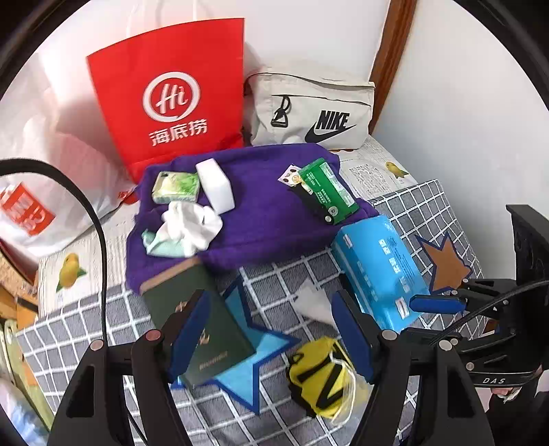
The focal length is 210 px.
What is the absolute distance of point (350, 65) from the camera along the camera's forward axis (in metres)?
0.427

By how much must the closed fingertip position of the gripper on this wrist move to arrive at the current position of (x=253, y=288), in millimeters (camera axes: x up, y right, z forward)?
(-29, -22, 135)

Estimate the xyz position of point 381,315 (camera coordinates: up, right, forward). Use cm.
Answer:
(-9.5, 13.6, 22.2)

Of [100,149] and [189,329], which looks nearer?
[189,329]

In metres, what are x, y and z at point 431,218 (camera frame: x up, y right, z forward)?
(0.044, 0.362, 0.372)

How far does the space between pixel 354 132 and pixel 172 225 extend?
1.427 feet

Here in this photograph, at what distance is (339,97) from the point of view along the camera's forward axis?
362 millimetres

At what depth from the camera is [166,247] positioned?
24.4cm

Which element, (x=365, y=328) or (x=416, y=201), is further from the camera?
(x=416, y=201)

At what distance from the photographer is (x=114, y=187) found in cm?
29.4

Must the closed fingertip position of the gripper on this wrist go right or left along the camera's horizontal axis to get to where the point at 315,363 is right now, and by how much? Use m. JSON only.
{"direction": "right", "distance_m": 0.049}

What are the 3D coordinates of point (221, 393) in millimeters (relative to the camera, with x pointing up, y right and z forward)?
(-183, -58, 195)

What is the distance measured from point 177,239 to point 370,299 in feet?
0.836

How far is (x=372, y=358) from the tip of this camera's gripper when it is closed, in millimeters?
79

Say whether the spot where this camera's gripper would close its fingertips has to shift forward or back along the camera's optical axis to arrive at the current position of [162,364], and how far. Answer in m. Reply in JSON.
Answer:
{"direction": "back", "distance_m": 0.071}

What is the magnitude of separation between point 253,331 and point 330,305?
10.4cm

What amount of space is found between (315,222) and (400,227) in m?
0.180

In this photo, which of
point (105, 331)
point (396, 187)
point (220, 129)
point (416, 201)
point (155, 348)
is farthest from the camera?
point (396, 187)

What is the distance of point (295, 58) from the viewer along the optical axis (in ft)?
1.194

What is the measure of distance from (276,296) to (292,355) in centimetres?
7.9

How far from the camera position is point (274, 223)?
31.8 cm

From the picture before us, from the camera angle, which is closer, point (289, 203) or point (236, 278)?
point (236, 278)

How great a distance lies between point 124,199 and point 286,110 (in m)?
0.346

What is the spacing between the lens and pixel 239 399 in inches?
7.59

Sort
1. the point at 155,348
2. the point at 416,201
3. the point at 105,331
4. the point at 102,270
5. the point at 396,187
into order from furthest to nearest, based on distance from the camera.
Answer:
the point at 396,187 → the point at 416,201 → the point at 102,270 → the point at 105,331 → the point at 155,348

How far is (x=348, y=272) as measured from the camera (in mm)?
279

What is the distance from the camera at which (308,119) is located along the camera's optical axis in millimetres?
358
